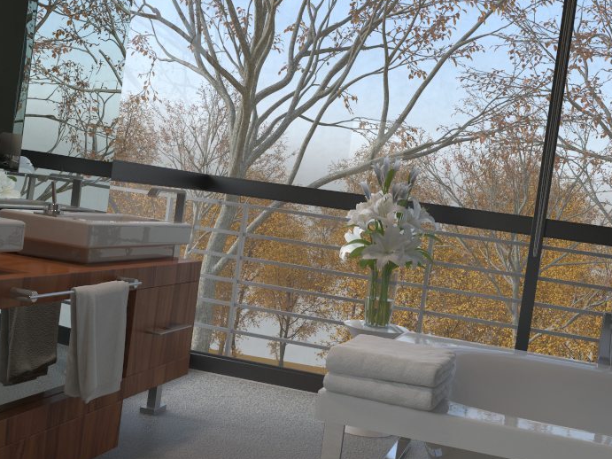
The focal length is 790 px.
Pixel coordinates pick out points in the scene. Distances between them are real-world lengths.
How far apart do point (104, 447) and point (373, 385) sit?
1154 mm

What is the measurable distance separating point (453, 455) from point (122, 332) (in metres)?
1.13

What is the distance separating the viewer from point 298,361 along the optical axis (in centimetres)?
622

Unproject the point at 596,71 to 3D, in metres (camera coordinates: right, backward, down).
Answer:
(2.11, -5.57, -1.15)

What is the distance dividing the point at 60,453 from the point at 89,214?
970 millimetres

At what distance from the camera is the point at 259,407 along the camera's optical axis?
380 cm

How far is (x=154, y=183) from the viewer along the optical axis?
3.86 meters

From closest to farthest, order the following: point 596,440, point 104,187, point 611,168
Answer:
point 596,440
point 104,187
point 611,168

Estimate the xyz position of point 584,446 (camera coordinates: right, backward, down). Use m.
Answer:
(0.72, -1.97, 0.56)

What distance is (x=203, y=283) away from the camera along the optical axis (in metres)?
17.5

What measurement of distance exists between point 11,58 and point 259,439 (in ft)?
5.77

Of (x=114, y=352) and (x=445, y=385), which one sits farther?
(x=114, y=352)

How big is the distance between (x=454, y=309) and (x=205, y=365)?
46.3m

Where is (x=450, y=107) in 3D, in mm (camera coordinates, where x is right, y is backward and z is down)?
(1104, -5948, -932)

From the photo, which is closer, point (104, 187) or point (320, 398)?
point (320, 398)

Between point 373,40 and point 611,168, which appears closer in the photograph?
point 611,168

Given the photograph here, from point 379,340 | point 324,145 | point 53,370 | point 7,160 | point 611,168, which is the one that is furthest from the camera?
point 324,145

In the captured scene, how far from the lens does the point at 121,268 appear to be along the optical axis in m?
2.73

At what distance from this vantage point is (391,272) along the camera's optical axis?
3.65m

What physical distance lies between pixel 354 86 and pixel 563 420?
12.7 ft

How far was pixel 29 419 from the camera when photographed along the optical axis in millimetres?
2364

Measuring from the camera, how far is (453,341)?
331 cm

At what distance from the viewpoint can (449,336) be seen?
186 feet
